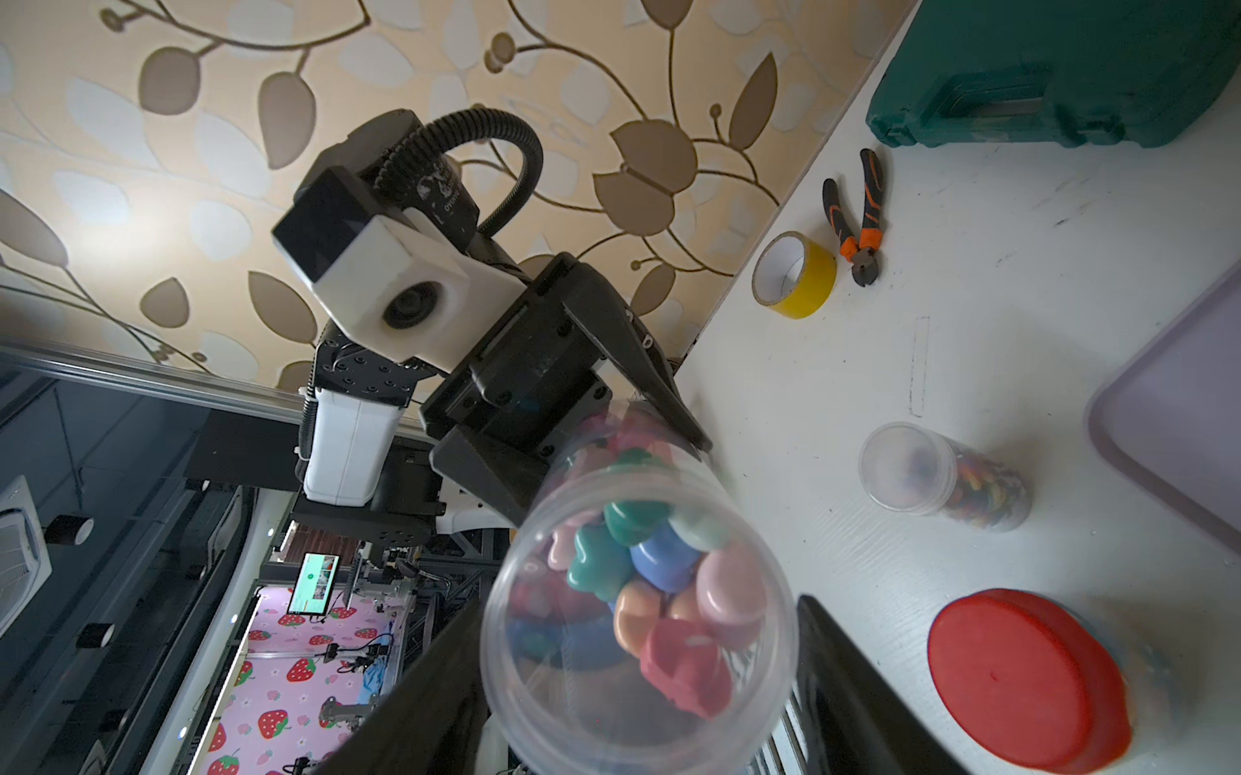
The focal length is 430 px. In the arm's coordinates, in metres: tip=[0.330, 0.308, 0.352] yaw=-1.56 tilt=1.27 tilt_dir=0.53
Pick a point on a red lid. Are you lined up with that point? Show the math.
Red lid: pixel (1028, 679)
Going straight down, the gripper lands at: (1041, 638)
Error right in the picture ≈ -0.011 m
Error up in the picture ≈ -0.015 m
Picture right, in the arm's axes = (cos(yaw), sin(yaw)) = (cos(-1.56), sin(-1.56)) = (0.011, -1.000)
Picture up, in the arm's axes = (-sin(yaw), cos(yaw)) = (1.000, 0.011)
Move = error right × picture right + error up × picture up = -0.011 × (0.011, -1.000) + (-0.015) × (1.000, 0.011) = (-0.015, 0.011) m
Goal = tip + move = (0.330, 0.308) + (-0.015, 0.011) = (0.315, 0.319) m
Length of the move = √((-0.015)² + 0.011²) = 0.019 m
Lined up (within 0.02 m)? 0.019 < 0.02, so yes
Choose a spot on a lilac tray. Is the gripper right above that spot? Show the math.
Lilac tray: pixel (1144, 418)
Going straight down, the gripper lands at: (1041, 638)
Error right in the picture ≈ 0.053 m
Error up in the picture ≈ 0.113 m
Picture right, in the arm's axes = (cos(yaw), sin(yaw)) = (cos(-1.56), sin(-1.56)) = (0.011, -1.000)
Picture up, in the arm's axes = (-sin(yaw), cos(yaw)) = (1.000, 0.011)
Move = error right × picture right + error up × picture up = 0.053 × (0.011, -1.000) + 0.113 × (1.000, 0.011) = (0.114, -0.052) m
Goal = tip + move = (0.330, 0.308) + (0.114, -0.052) = (0.444, 0.256) m
Length of the move = √(0.114² + (-0.052)²) = 0.125 m
Lined up (within 0.02 m)? 0.125 ≥ 0.02, so no
